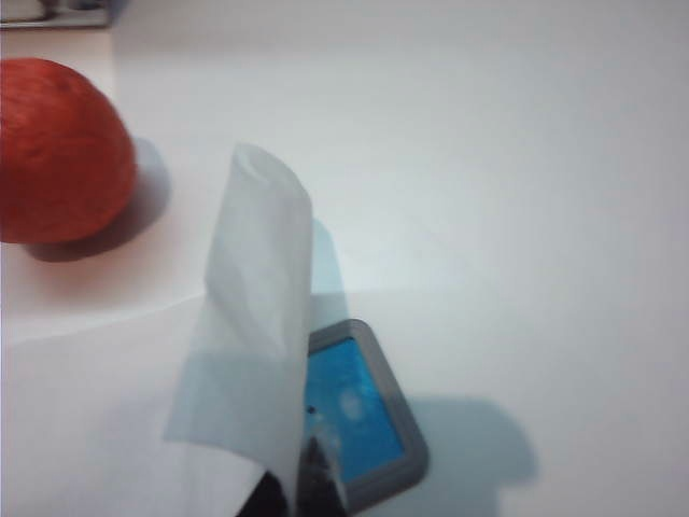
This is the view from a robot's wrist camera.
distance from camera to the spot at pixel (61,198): 187 millimetres
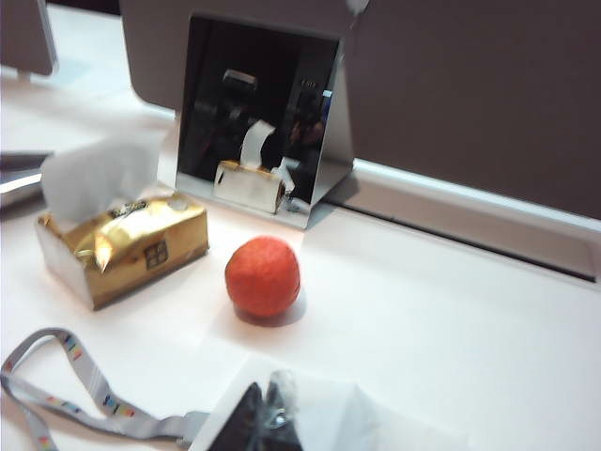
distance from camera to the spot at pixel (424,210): 616 millimetres
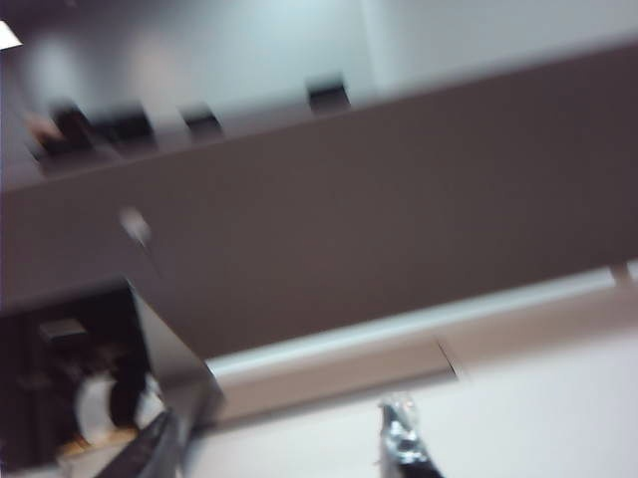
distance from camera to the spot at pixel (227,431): 585 millimetres
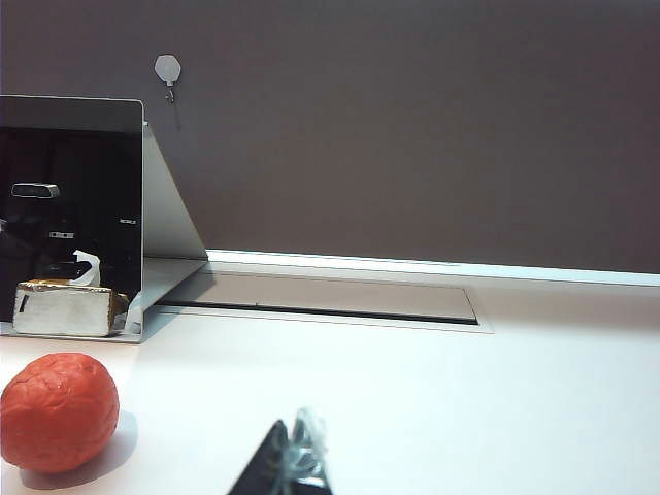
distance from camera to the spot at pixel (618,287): 629 millimetres
